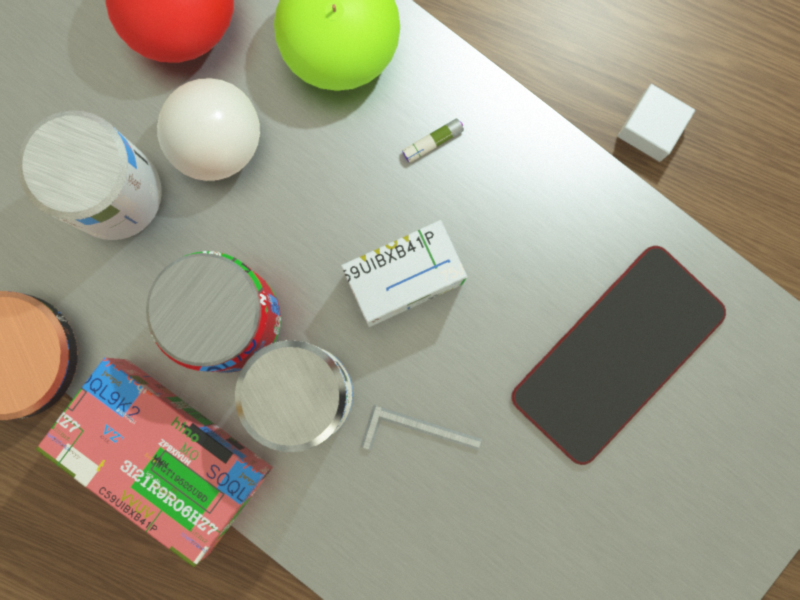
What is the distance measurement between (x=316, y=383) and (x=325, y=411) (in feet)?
0.057

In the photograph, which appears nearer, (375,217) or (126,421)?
(126,421)

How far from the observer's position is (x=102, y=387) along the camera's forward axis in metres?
0.833

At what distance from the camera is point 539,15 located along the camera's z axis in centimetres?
92.7

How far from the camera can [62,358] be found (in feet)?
2.870

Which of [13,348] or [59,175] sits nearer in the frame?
[59,175]

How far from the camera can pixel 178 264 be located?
0.792 meters

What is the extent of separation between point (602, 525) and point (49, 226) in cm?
42.9

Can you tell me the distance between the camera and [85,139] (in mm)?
795

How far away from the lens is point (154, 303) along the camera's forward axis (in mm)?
791

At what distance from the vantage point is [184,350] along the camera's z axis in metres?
0.789

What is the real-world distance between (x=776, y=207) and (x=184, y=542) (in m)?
0.457

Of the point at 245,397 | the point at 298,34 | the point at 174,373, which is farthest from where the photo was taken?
the point at 174,373

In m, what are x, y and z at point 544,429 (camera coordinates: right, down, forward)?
(0.097, 0.087, 0.897)

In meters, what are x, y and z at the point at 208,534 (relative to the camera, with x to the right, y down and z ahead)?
(-0.119, 0.146, 0.828)

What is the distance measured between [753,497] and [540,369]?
0.554ft

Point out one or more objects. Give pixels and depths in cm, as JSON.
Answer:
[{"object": "block", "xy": [656, 123], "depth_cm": 88.7}, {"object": "box", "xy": [404, 273], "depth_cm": 84.8}]

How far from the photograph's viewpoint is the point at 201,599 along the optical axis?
0.901m
